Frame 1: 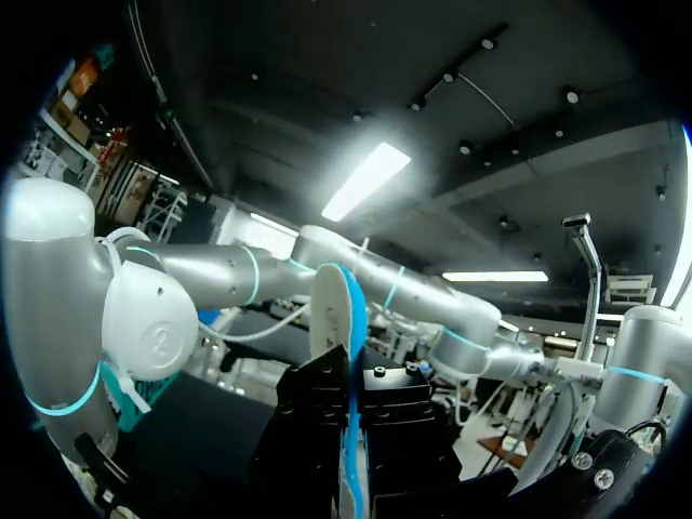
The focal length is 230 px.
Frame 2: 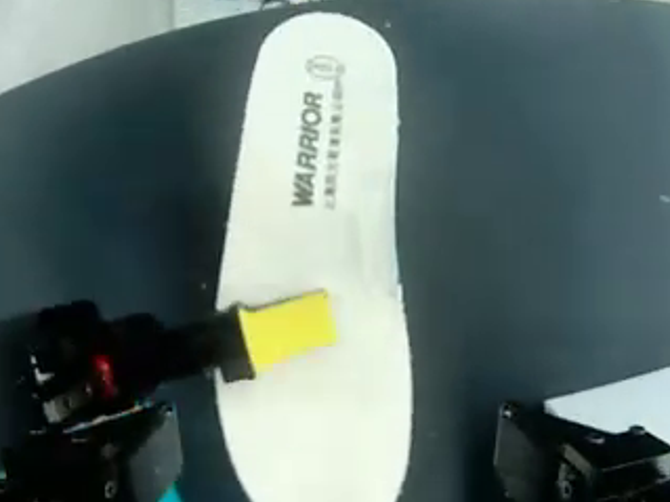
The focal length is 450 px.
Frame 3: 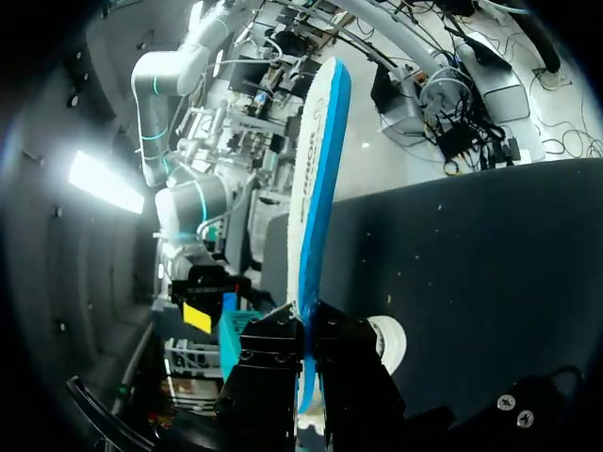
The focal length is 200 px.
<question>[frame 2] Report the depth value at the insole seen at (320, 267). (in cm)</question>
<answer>The insole seen at (320, 267) is at a depth of 18 centimeters.</answer>
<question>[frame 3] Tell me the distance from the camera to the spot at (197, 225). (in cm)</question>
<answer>The camera is separated from the spot at (197, 225) by 37 centimeters.</answer>
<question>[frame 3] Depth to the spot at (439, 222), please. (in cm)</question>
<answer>Seen from the camera, the spot at (439, 222) lies at a depth of 20 centimeters.</answer>
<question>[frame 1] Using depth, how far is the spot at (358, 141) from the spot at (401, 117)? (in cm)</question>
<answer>The distance of the spot at (358, 141) from the spot at (401, 117) is about 64 centimeters.</answer>
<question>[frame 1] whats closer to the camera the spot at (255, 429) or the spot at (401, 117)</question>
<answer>Between the spot at (255, 429) and the spot at (401, 117), the lens is nearest to the spot at (255, 429).</answer>
